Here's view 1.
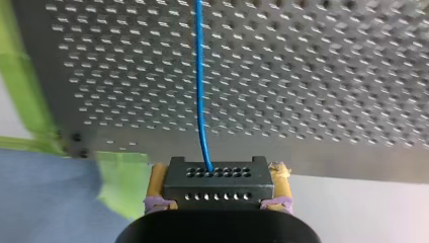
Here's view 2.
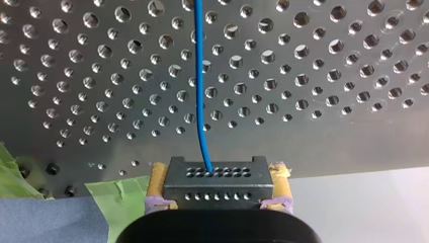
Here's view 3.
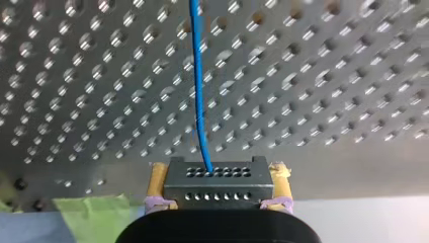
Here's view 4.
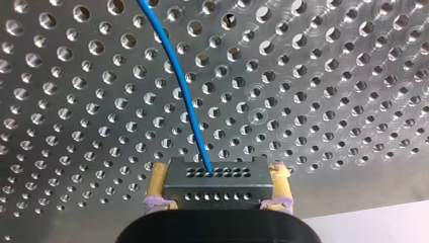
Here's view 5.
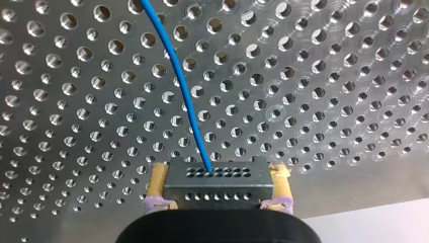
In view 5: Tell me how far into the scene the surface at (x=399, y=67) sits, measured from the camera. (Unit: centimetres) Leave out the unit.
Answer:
19.8
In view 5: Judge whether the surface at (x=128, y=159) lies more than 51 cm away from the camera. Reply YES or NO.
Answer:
NO
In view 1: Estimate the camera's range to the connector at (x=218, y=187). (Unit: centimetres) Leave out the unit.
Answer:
10.8
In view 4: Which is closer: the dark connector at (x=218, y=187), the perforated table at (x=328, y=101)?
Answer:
dark connector
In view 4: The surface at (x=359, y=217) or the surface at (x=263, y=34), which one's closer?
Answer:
surface at (x=263, y=34)
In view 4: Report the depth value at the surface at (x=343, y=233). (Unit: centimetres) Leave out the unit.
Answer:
31.7
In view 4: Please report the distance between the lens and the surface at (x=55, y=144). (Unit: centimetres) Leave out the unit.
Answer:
22.5
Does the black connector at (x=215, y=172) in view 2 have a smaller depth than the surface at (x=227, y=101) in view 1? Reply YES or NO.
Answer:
YES
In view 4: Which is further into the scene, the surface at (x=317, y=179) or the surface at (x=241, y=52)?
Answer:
surface at (x=317, y=179)
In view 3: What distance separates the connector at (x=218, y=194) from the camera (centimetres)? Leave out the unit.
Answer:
10.9
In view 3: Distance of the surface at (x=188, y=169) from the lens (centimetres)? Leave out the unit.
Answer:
11.8
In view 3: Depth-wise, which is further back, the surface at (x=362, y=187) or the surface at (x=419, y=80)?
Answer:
surface at (x=362, y=187)
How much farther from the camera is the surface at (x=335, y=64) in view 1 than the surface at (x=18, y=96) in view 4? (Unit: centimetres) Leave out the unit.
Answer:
9.2
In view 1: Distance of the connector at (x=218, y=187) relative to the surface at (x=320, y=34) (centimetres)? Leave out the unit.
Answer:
21.8
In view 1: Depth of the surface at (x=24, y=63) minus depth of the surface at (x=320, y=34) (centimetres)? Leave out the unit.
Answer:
5.7
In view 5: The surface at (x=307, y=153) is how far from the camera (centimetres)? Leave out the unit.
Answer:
23.9
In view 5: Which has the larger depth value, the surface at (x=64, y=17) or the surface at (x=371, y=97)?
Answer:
surface at (x=371, y=97)
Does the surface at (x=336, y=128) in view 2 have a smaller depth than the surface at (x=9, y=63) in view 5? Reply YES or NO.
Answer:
NO
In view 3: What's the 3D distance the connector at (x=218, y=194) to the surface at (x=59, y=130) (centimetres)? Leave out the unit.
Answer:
16.7
